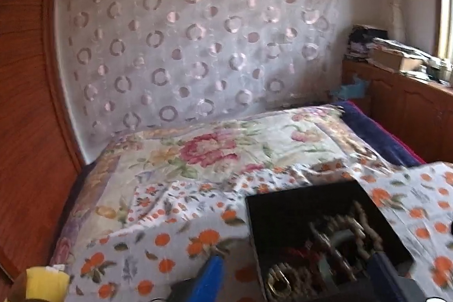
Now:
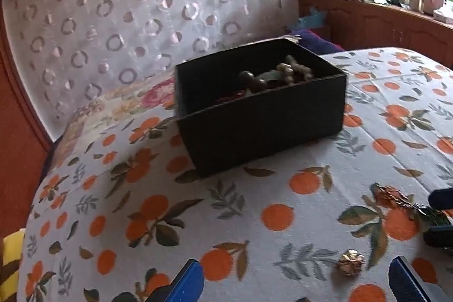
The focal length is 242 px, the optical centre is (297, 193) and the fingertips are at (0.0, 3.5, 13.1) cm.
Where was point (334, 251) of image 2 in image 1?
out of view
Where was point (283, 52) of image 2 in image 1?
[350, 196]
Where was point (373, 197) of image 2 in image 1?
out of view
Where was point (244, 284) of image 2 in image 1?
out of view
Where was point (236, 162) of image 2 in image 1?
out of view
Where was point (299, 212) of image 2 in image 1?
out of view
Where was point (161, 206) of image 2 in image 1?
out of view
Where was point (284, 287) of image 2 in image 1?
out of view
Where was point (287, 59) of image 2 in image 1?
[356, 207]
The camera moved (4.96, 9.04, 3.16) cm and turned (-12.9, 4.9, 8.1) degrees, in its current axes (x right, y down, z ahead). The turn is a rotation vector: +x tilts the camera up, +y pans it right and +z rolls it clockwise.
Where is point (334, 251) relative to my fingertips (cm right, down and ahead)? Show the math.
Same point in image 1: out of view, so can't triangulate
Depth by eye ≈ 13.9 cm
Right of the camera = (x - centre x) × depth / focal length = (334 - 297) × 13.9 / 242 = 2.1 cm
Down from the camera = (y - centre y) × depth / focal length = (251 - 193) × 13.9 / 242 = 3.3 cm
Offset = (right, down, depth) - fingertips = (2.1, 3.3, 13.9) - (0.0, 3.5, 13.1) = (2.1, -0.2, 0.8) cm
Between the fingers? maybe
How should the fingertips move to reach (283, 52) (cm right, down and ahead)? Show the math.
Same point in image 1: (350, 196)
Lens distortion: too large to triangulate
Depth by eye ≈ 23.6 cm
Right of the camera ≈ -1.5 cm
Down from the camera ≈ -15.6 cm
Offset = (right, down, depth) - fingertips = (-1.5, -15.6, 23.6) - (0.0, 3.5, 13.1) = (-1.5, -19.1, 10.5) cm
Between the fingers? no
